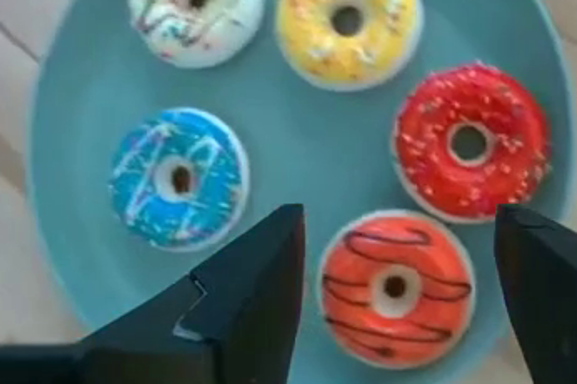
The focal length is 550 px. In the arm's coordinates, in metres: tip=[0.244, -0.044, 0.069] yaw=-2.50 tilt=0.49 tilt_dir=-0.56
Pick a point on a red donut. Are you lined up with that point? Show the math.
Red donut: at (471, 142)
Where the gripper would land: (430, 218)
Gap right in the image ≈ 0.013 m
Gap up in the image ≈ 0.024 m
Image right, in the arm's axes = (cos(yaw), sin(yaw)) = (cos(-2.50), sin(-2.50)) = (-0.801, -0.598)
Image up, in the arm's axes = (-sin(yaw), cos(yaw)) = (0.598, -0.801)
Move = gap right · image right + gap up · image up = 0.013 · (-0.801, -0.598) + 0.024 · (0.598, -0.801) = (0.004, -0.027) m
New position = tip + move = (0.244, -0.044) + (0.004, -0.027) = (0.248, -0.071) m
Distance to move = √(0.004² + (-0.027)²) = 0.027 m
Lined up (within 0.02 m)? 0.027 ≥ 0.02, so no
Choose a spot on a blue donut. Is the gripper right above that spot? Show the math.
Blue donut: at (177, 177)
Where the gripper would land: (430, 218)
Gap right in the image ≈ -0.086 m
Gap up in the image ≈ 0.013 m
Image right, in the arm's axes = (cos(yaw), sin(yaw)) = (cos(-2.50), sin(-2.50)) = (-0.801, -0.598)
Image up, in the arm's axes = (-sin(yaw), cos(yaw)) = (0.598, -0.801)
Move = gap right · image right + gap up · image up = -0.086 · (-0.801, -0.598) + 0.013 · (0.598, -0.801) = (0.077, 0.041) m
New position = tip + move = (0.244, -0.044) + (0.077, 0.041) = (0.321, -0.003) m
Distance to move = √(0.077² + 0.041²) = 0.087 m
Lined up (within 0.02 m)? 0.087 ≥ 0.02, so no
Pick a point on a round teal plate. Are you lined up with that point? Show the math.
Round teal plate: at (79, 259)
Where the gripper would land: (430, 218)
Gap right in the image ≈ -0.125 m
Gap up in the image ≈ -0.015 m
Image right, in the arm's axes = (cos(yaw), sin(yaw)) = (cos(-2.50), sin(-2.50)) = (-0.801, -0.598)
Image up, in the arm's axes = (-sin(yaw), cos(yaw)) = (0.598, -0.801)
Move = gap right · image right + gap up · image up = -0.125 · (-0.801, -0.598) + (-0.015) · (0.598, -0.801) = (0.091, 0.087) m
New position = tip + move = (0.244, -0.044) + (0.091, 0.087) = (0.335, 0.043) m
Distance to move = √(0.091² + 0.087²) = 0.126 m
Lined up (within 0.02 m)? 0.126 ≥ 0.02, so no
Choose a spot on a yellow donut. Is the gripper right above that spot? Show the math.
Yellow donut: at (349, 19)
Where the gripper would land: (430, 218)
Gap right in the image ≈ -0.027 m
Gap up in the image ≈ 0.066 m
Image right, in the arm's axes = (cos(yaw), sin(yaw)) = (cos(-2.50), sin(-2.50)) = (-0.801, -0.598)
Image up, in the arm's axes = (-sin(yaw), cos(yaw)) = (0.598, -0.801)
Move = gap right · image right + gap up · image up = -0.027 · (-0.801, -0.598) + 0.066 · (0.598, -0.801) = (0.061, -0.037) m
New position = tip + move = (0.244, -0.044) + (0.061, -0.037) = (0.305, -0.081) m
Distance to move = √(0.061² + (-0.037)²) = 0.071 m
Lined up (within 0.02 m)? 0.071 ≥ 0.02, so no
